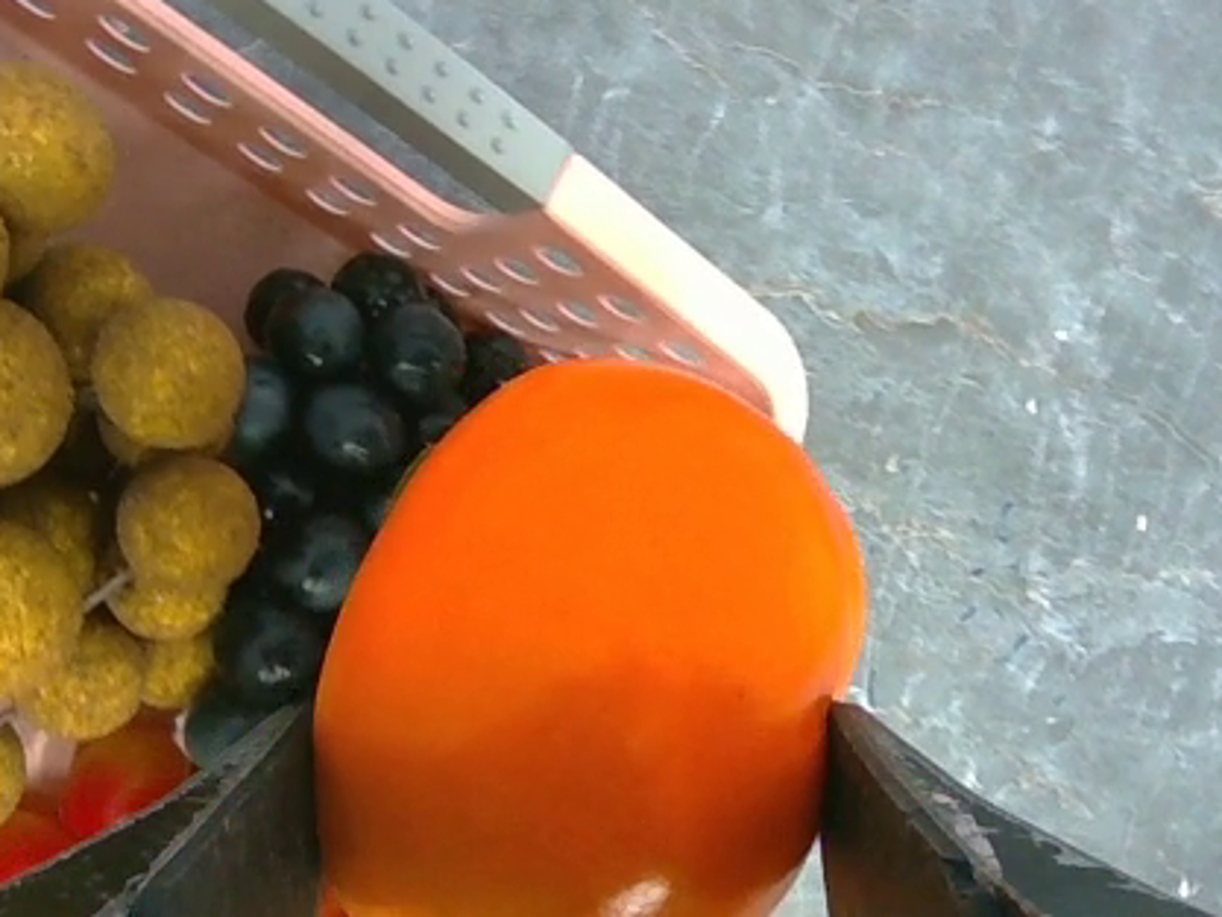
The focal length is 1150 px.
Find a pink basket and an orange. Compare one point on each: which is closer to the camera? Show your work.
Pink basket: at (241, 183), depth ≈ 22.7 cm
Orange: at (602, 634), depth ≈ 12.1 cm
Depths: 12.1 < 22.7
Closer to the camera: orange
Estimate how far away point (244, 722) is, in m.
0.205
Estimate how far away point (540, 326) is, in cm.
23.2
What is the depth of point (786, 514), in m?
0.134
